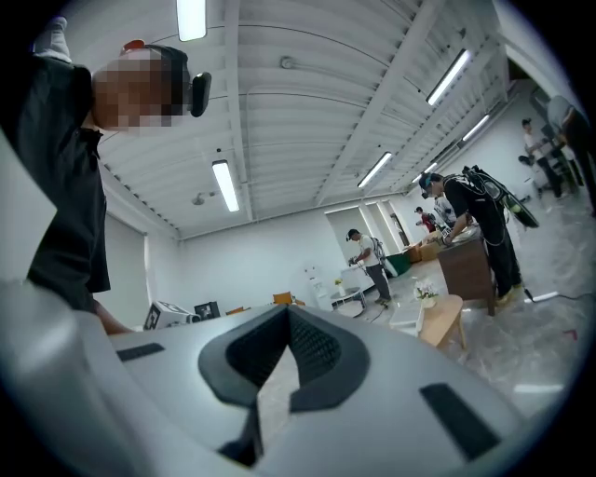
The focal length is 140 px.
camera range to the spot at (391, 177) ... 408.8 centimetres
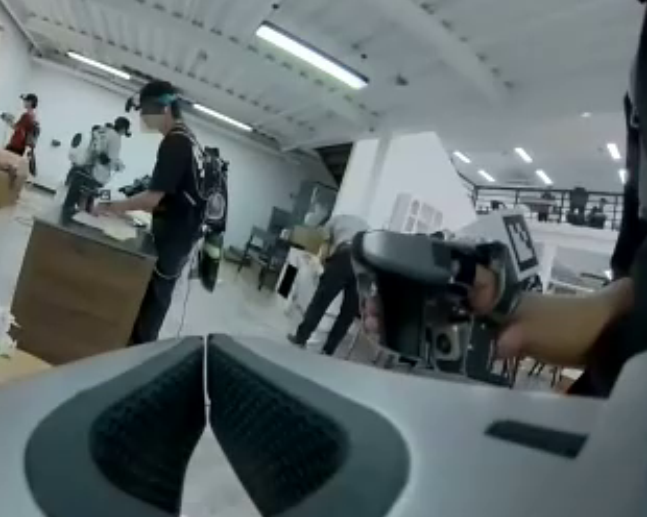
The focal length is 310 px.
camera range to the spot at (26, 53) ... 278.3 centimetres
